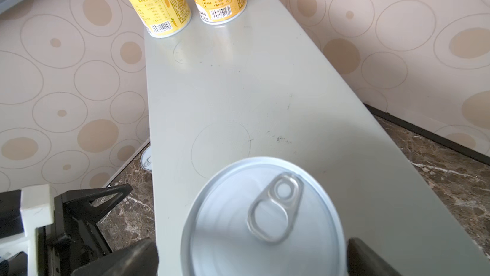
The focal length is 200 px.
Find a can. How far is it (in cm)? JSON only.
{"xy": [264, 246], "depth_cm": 9.0}
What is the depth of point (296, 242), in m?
0.089
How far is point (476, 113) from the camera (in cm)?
43.5
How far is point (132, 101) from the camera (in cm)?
62.8
